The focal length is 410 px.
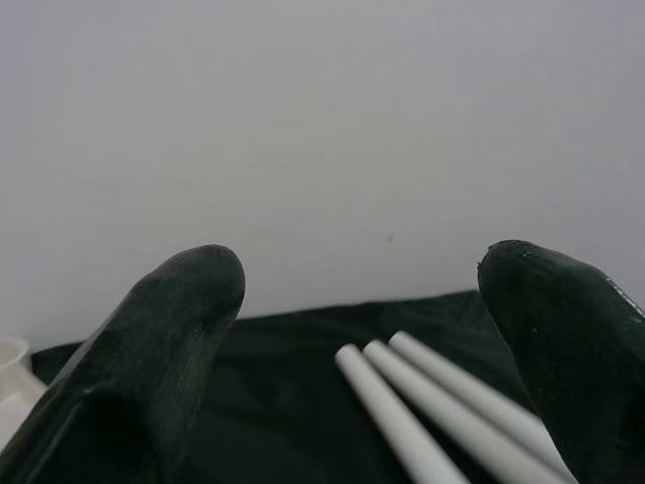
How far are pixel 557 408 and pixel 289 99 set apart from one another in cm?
43.6

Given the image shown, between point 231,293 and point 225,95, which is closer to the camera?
point 231,293

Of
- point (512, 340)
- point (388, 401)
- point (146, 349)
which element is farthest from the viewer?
point (388, 401)

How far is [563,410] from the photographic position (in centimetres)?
7.0

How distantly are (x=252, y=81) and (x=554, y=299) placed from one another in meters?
0.42

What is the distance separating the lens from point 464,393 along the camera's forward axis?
0.45 meters

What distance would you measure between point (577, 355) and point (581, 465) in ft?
0.06

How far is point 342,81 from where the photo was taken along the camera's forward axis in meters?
0.47

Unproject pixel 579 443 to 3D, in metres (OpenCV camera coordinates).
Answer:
(0.042, 0.034, 0.067)

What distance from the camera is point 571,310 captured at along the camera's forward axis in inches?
2.73

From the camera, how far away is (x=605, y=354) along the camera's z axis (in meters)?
0.06

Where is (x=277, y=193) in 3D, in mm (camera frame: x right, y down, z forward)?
(-54, -55, 483)

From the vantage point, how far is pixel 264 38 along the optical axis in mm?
431

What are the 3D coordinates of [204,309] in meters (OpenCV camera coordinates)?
(-0.022, 0.013, 0.076)

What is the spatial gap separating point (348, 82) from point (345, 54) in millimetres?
29

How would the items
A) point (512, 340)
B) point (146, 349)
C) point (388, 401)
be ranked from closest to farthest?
point (146, 349)
point (512, 340)
point (388, 401)

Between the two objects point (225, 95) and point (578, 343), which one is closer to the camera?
point (578, 343)

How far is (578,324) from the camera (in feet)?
0.22

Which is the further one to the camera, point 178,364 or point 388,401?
point 388,401

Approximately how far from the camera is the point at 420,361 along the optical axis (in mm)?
508

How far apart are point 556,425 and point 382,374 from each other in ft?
1.44

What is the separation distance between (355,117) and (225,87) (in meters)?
0.15

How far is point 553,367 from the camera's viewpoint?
7.2cm
